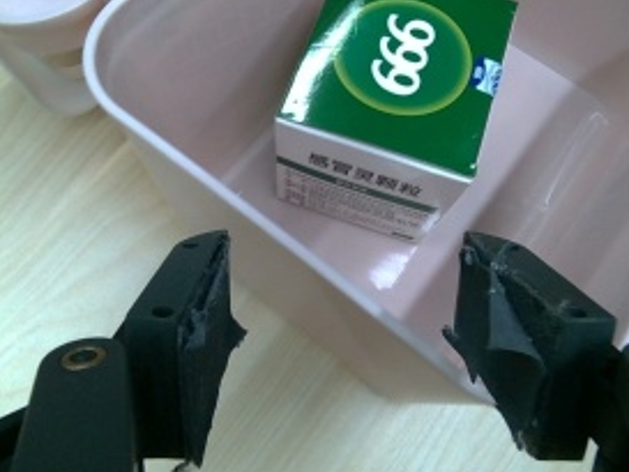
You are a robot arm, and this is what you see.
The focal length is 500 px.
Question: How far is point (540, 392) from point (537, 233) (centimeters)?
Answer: The Euclidean distance from point (540, 392) to point (537, 233) measures 19.9 cm.

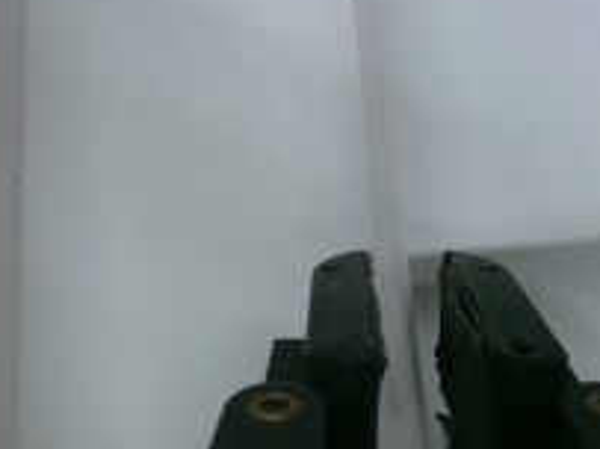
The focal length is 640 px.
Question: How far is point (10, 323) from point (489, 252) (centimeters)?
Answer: The Euclidean distance from point (10, 323) to point (489, 252) measures 9.1 cm.

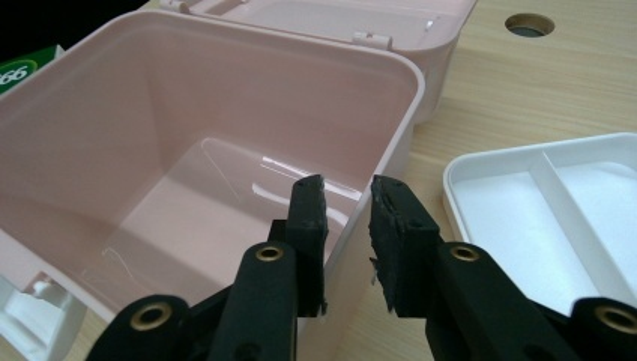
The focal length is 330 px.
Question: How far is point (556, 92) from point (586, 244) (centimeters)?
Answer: The Euclidean distance from point (556, 92) to point (586, 244) measures 16.5 cm.

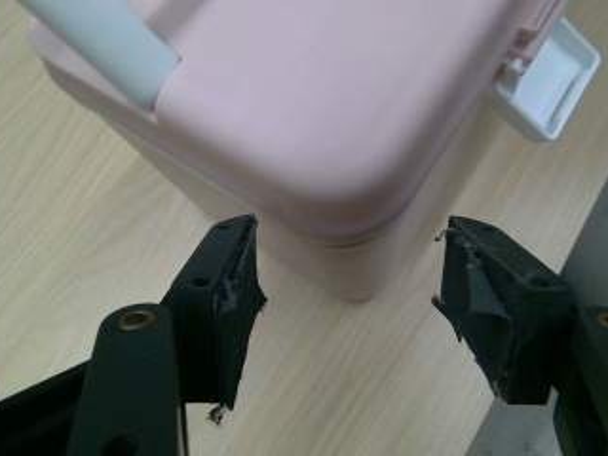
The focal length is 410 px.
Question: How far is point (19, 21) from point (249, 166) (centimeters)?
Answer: The Euclidean distance from point (19, 21) to point (249, 166) measures 39.1 cm.

